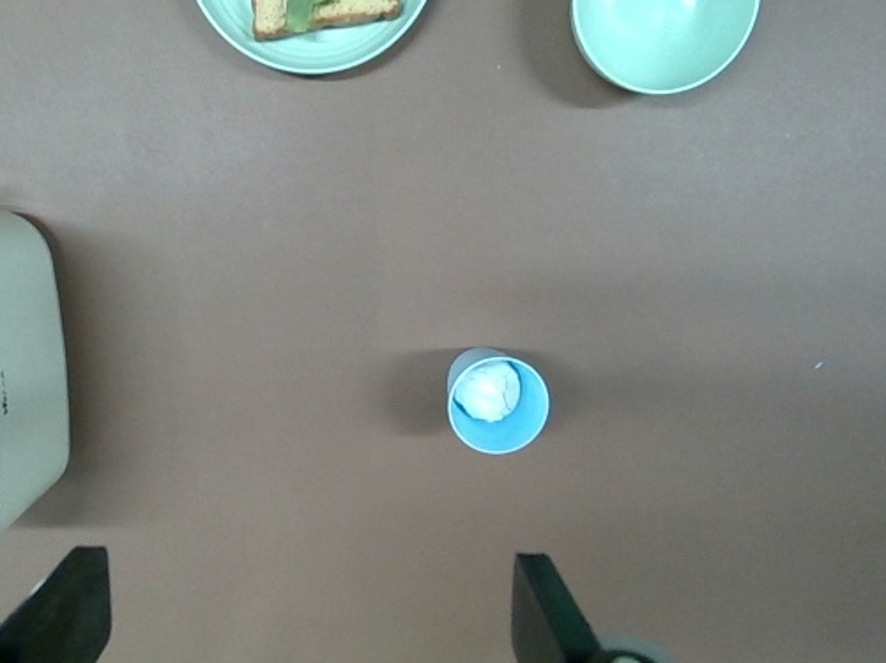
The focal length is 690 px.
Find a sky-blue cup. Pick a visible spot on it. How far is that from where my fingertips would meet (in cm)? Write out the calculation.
Where the fingertips would meet: pixel (312, 590), depth ≈ 16.4 cm
Sky-blue cup: pixel (488, 437), depth ≈ 54.8 cm
Forward = object depth - fingertip depth = 54.8 - 16.4 = 38.4 cm
Right of the fingertips ≈ 11.7 cm
Down from the fingertips ≈ 2.3 cm
Straight-line distance = √(forward² + right² + down²) = √(38.4² + 11.7² + 2.3²) = 40.2 cm
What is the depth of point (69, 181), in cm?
57.6
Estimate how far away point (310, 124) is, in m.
0.565
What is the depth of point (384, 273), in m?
0.588
